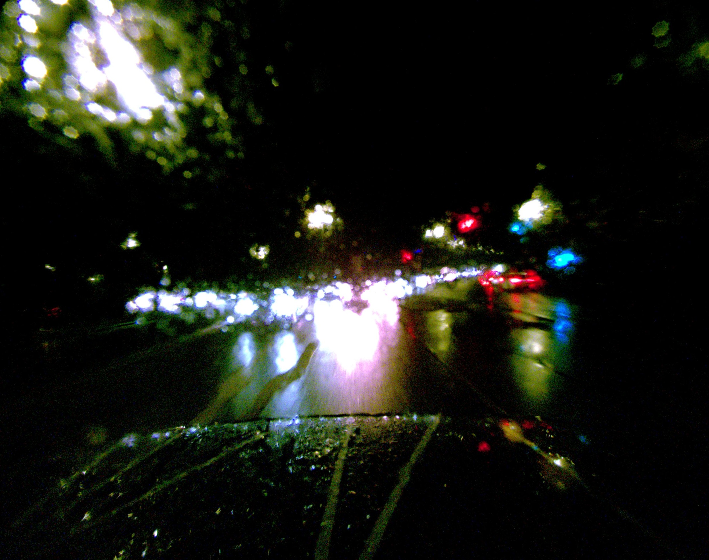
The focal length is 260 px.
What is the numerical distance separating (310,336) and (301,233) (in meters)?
72.6

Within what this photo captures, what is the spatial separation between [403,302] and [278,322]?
934cm

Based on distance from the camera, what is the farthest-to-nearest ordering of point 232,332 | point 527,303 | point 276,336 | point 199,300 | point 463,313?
point 199,300 > point 527,303 > point 463,313 > point 232,332 > point 276,336

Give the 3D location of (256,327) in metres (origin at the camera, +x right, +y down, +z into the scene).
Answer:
(-3.33, 1.61, 8.84)

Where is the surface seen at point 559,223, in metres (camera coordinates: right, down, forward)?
(16.13, -4.41, 20.67)

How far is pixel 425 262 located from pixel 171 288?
58.4m

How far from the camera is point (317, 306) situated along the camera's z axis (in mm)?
17404

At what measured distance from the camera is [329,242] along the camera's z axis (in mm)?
77979

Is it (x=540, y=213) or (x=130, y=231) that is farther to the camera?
(x=540, y=213)

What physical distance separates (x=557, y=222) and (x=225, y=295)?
3453cm

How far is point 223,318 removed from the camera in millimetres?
11145

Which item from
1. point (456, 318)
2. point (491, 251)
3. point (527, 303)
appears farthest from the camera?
point (491, 251)

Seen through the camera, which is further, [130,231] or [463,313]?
[463,313]

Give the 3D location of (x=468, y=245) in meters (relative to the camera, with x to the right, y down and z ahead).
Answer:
(5.23, -1.58, 12.09)

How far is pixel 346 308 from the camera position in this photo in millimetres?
15357

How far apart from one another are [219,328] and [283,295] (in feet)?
8.81

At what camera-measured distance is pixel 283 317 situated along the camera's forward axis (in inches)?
357

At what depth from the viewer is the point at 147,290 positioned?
63477mm

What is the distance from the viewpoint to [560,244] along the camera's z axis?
2088 cm

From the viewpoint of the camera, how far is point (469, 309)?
39.7ft

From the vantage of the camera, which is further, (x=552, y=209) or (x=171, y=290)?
(x=171, y=290)

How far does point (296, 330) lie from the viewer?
890 cm

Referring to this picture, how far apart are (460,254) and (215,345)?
10.6m
